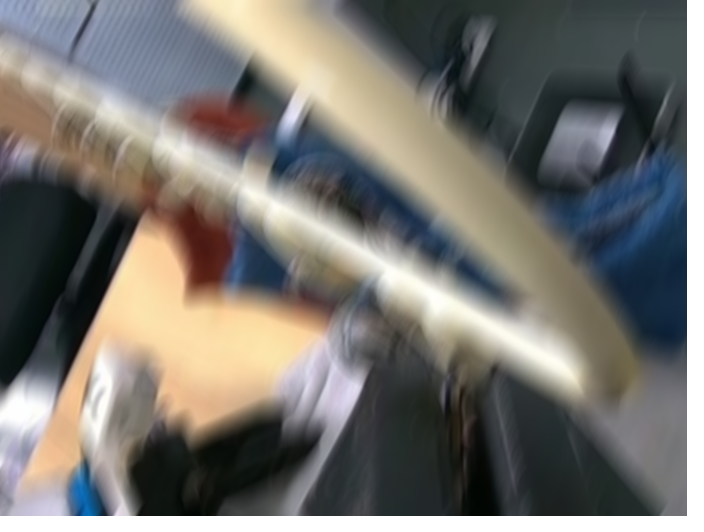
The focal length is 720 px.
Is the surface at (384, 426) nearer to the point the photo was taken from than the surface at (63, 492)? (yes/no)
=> Yes.
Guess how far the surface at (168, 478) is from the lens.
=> 361 millimeters.
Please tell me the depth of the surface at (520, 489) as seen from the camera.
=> 65 millimeters.
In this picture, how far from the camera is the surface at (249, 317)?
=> 571 millimeters.
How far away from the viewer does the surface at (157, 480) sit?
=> 360 millimeters.
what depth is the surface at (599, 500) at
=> 64 millimeters.
